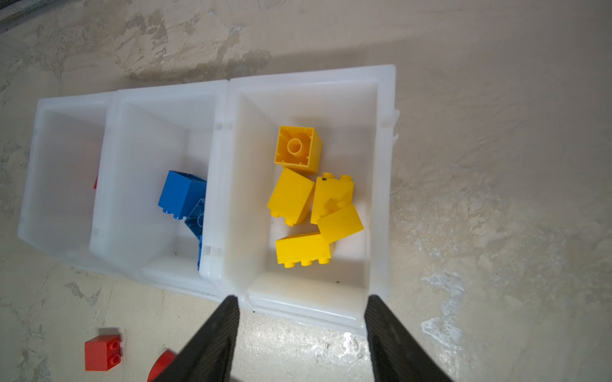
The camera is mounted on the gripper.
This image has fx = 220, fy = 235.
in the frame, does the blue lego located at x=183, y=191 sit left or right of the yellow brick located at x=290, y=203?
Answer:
Left
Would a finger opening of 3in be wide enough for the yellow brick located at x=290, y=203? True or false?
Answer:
True
